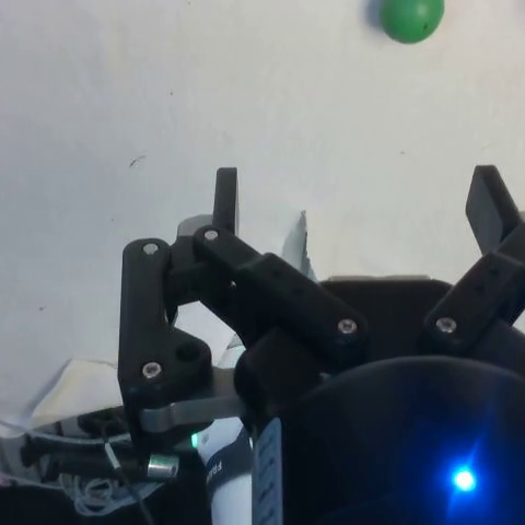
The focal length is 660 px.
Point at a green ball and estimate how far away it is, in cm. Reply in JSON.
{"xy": [408, 21], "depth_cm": 44.2}
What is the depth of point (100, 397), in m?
0.790
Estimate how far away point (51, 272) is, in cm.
63.8
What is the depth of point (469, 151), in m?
0.571
